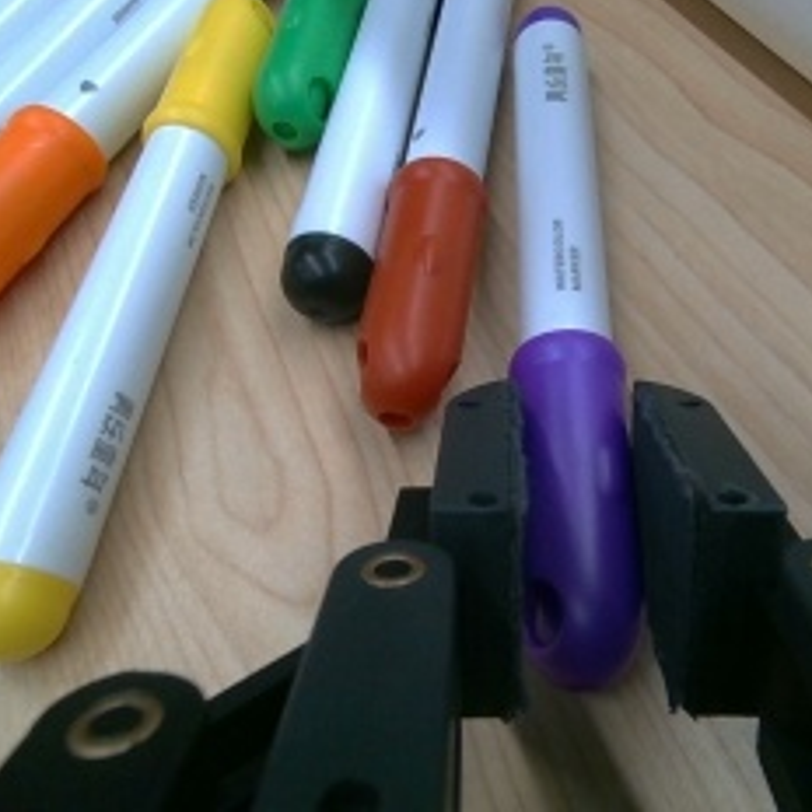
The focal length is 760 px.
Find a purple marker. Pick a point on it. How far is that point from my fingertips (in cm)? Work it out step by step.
Where the fingertips would meet: at (570, 437), depth ~ 11.2 cm
Purple marker: at (579, 551), depth ~ 8.1 cm
Forward = object depth - fingertip depth = 8.1 - 11.2 = -3.1 cm
Right of the fingertips ~ -0.1 cm
Down from the fingertips ~ 1.0 cm
Total distance = sqrt(forward**2 + right**2 + down**2) = sqrt((-3.1)**2 + (-0.1)**2 + 1.0**2) = 3.3 cm
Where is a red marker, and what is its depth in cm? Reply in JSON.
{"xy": [414, 313], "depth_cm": 11.1}
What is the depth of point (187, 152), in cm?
13.3
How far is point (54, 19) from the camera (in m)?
0.15
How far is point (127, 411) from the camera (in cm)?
11.3
